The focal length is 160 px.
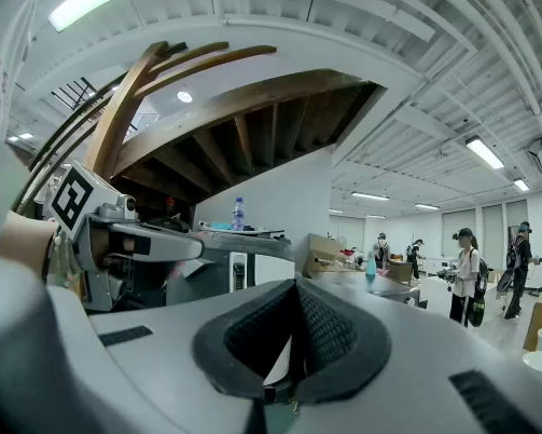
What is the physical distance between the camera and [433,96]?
89.4cm

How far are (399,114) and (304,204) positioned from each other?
1580 millimetres

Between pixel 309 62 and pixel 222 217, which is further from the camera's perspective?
pixel 222 217

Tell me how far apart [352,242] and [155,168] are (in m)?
6.03

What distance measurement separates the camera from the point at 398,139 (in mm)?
1790

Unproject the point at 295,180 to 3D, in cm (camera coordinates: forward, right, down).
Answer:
(216.8, 33.3, -49.3)

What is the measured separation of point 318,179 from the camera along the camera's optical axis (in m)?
2.23

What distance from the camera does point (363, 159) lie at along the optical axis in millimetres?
2641

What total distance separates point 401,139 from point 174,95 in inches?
107.77

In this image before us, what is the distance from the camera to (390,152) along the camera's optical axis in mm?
2175

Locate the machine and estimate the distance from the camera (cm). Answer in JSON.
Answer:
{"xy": [236, 267], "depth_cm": 75.3}

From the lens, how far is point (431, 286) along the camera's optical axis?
2490 mm

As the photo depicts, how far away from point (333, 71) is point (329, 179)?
5.053 feet

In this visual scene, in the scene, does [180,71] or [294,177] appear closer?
[180,71]

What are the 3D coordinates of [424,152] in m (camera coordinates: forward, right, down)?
(1.734, 2.339, -0.964)

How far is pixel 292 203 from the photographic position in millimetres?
2163

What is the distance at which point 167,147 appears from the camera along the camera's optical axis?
0.86 meters
